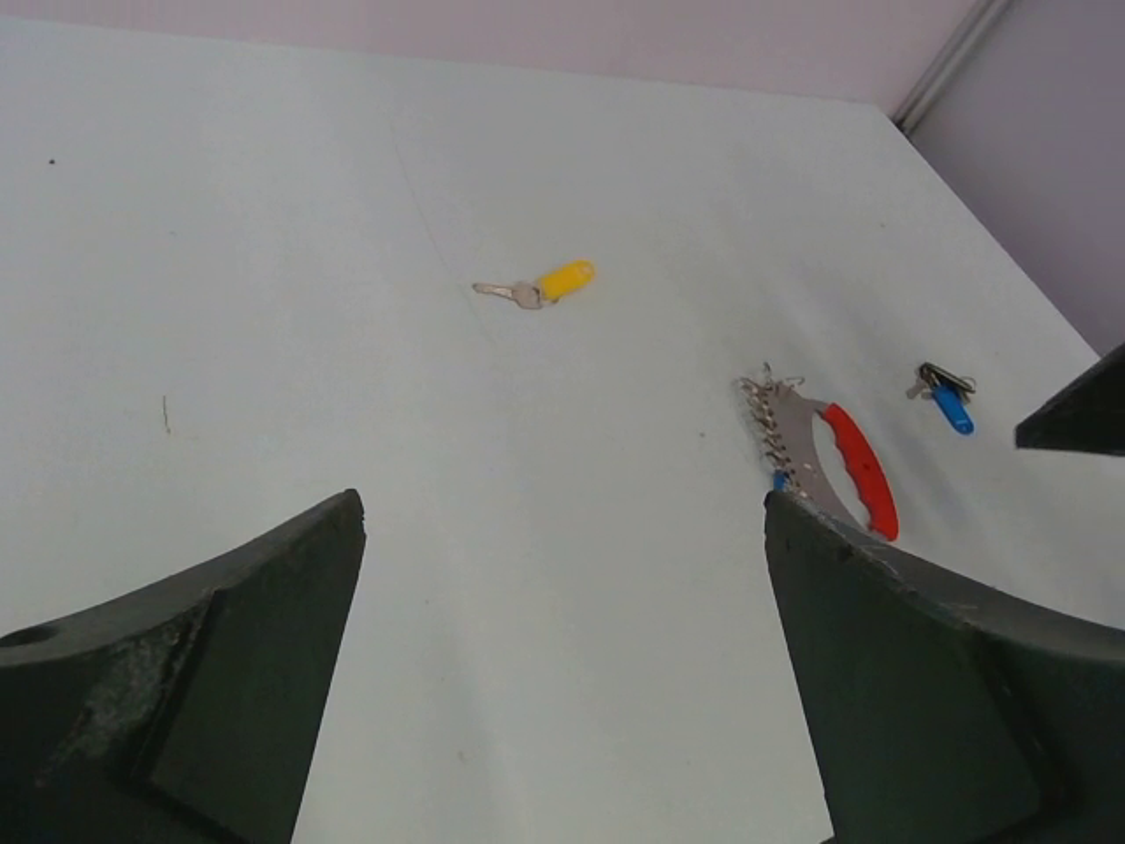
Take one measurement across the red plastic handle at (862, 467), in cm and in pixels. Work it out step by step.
Real span: about 11.3 cm
Opposite edges: (837, 404), (892, 539)
Span in pixels = sqrt((892 - 837)^2 + (539 - 404)^2) = 146 px
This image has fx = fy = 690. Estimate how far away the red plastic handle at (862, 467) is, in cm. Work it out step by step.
Depth = focal length * real span / span in pixels = 690 * 11.3 / 146 = 53.4 cm
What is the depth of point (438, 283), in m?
0.492
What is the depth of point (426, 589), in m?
0.366
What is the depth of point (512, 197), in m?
0.572
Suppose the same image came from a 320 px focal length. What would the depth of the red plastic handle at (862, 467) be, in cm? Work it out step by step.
Depth = focal length * real span / span in pixels = 320 * 11.3 / 146 = 24.8 cm
